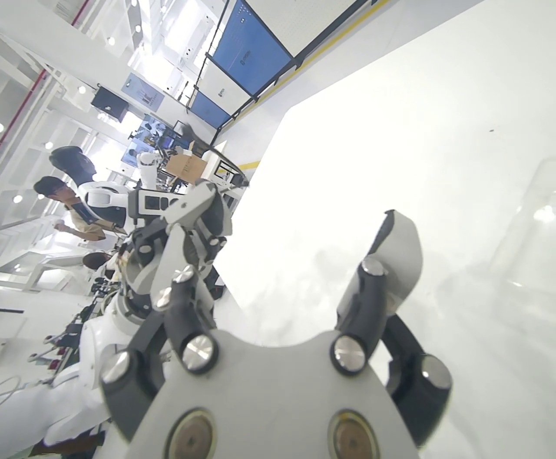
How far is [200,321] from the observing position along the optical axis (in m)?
0.069

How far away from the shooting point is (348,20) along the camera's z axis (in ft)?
6.509

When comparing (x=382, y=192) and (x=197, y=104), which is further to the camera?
(x=197, y=104)

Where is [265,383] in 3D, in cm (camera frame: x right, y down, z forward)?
(-0.4, 4.5, 5.3)

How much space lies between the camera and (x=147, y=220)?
24.2cm

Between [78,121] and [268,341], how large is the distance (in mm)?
5876

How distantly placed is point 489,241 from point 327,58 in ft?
8.373

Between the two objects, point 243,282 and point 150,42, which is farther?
point 150,42

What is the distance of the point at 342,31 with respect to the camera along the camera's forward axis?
2.012 m

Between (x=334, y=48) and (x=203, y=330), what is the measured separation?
2692 mm

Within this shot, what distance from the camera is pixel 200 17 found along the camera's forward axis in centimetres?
383.2

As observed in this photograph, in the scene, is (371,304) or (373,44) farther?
(373,44)

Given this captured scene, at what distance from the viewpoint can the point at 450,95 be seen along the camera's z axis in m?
0.254

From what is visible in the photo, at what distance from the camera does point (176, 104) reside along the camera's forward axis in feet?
14.058

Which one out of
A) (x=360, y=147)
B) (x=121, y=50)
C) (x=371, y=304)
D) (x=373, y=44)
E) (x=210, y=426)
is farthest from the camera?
(x=121, y=50)

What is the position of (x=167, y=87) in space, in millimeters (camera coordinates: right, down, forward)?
(-2581, -2971, 4376)

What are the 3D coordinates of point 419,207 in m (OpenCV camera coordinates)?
(0.159, -0.013, 0.227)

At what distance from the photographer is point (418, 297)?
0.631 feet

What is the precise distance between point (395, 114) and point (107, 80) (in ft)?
17.782

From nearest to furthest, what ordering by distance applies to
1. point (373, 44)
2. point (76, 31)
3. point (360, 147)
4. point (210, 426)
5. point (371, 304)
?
1. point (210, 426)
2. point (371, 304)
3. point (360, 147)
4. point (373, 44)
5. point (76, 31)

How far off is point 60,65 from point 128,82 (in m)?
0.944

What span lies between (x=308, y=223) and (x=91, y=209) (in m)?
1.750

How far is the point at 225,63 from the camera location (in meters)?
3.193
